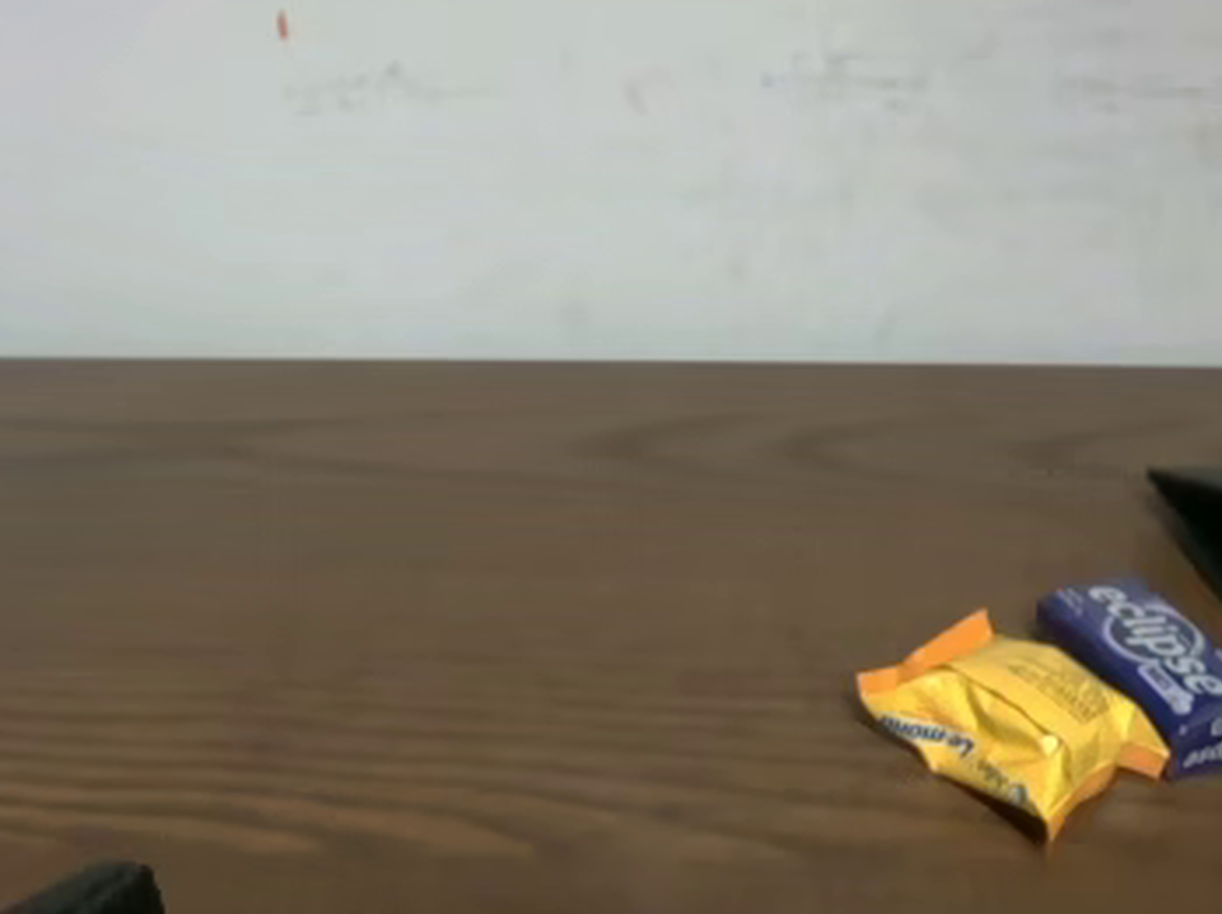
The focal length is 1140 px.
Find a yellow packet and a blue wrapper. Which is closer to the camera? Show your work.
Yellow packet: pixel (1003, 712), depth ≈ 33.2 cm
Blue wrapper: pixel (1118, 628), depth ≈ 36.8 cm
Comparison: 33.2 < 36.8
Closer to the camera: yellow packet
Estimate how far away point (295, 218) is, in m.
0.58
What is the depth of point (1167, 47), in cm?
53.1
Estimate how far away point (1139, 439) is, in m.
0.54
